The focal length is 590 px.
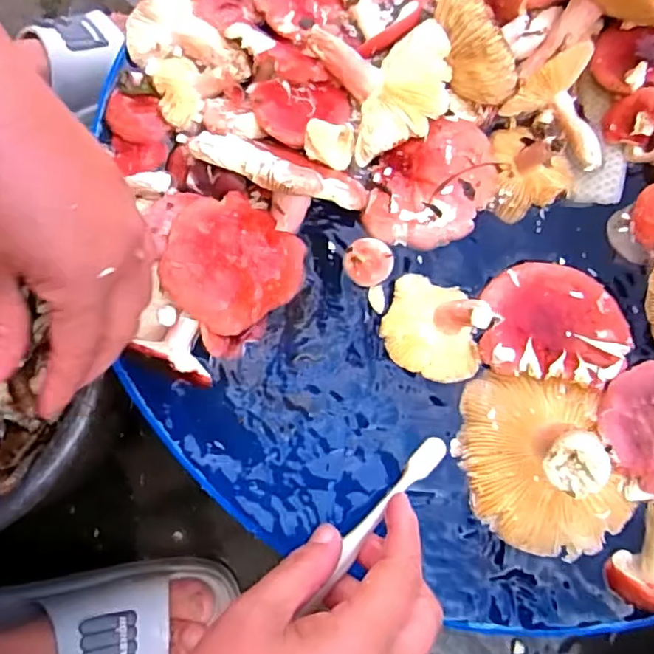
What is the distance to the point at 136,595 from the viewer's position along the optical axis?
1.555 feet

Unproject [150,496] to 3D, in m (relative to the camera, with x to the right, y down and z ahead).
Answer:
(-0.162, 0.156, 0.547)

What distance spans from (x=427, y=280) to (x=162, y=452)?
1.044ft

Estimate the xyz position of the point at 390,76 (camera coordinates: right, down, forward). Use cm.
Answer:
(4.3, -17.1, 40.4)

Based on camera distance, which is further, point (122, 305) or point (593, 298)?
point (593, 298)

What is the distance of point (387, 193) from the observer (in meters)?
0.385

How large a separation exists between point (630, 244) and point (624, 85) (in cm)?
10.5

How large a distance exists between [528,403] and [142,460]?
36.3 cm

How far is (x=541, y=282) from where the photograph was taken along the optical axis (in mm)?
369

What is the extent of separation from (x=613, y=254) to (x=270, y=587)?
299 mm

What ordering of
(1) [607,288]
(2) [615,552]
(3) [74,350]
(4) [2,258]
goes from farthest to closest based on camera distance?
(1) [607,288] → (2) [615,552] → (3) [74,350] → (4) [2,258]

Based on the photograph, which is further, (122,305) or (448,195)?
(448,195)

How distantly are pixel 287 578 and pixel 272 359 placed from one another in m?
0.136

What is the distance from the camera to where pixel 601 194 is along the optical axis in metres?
0.393

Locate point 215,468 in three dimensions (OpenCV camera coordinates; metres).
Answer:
(-0.065, 0.082, 0.346)

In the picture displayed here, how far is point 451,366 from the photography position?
364 mm

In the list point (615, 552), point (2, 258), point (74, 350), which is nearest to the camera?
point (2, 258)

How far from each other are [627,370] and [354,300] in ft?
0.543

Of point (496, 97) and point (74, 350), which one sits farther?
point (496, 97)

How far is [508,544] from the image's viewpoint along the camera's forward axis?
0.334 m

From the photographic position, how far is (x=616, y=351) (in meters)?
0.349

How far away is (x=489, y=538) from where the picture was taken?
33.4 cm

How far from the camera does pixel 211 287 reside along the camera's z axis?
1.155ft
